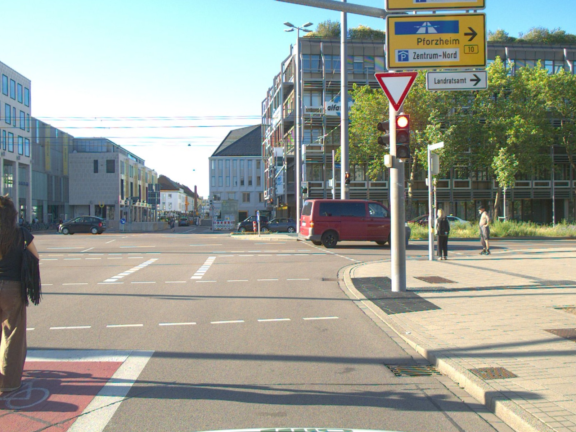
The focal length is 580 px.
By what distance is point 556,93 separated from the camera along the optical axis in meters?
56.2

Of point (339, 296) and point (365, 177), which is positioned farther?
point (365, 177)

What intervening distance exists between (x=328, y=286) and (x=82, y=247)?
54.7ft

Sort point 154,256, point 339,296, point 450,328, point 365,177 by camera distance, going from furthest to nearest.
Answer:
point 365,177 → point 154,256 → point 339,296 → point 450,328

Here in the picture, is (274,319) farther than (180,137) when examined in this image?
No

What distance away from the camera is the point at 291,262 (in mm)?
17685

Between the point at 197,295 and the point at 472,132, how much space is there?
2009 inches

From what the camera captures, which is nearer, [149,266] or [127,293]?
[127,293]

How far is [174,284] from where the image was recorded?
40.1 ft

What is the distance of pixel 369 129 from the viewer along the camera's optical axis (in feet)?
193

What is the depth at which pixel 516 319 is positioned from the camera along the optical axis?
796 cm

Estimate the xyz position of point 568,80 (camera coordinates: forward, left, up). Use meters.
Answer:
(60.69, -29.08, 13.42)

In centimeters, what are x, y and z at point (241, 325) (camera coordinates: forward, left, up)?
(794, 63, -142)

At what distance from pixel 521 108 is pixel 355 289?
54.2 meters

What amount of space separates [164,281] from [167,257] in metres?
6.87

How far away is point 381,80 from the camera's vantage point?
1129cm

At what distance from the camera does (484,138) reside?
57963 mm

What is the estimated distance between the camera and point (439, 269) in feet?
49.1

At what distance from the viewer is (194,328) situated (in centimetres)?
767

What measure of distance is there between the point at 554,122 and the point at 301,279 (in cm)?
6551

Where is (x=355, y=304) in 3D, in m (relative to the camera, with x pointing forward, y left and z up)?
(9.72, -1.13, -1.41)

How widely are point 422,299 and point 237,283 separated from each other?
168 inches

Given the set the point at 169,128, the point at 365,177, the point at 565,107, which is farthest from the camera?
the point at 365,177
